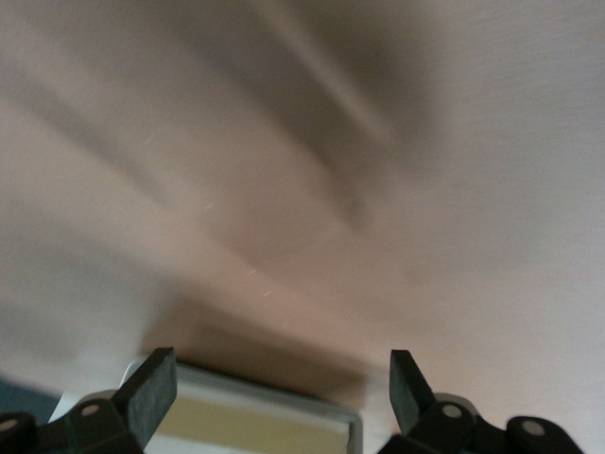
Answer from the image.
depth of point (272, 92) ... 127 mm.
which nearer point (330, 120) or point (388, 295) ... Point (330, 120).
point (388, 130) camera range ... 132 mm.
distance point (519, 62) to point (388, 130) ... 44 mm.
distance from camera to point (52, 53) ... 129 mm.
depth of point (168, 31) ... 116 mm.
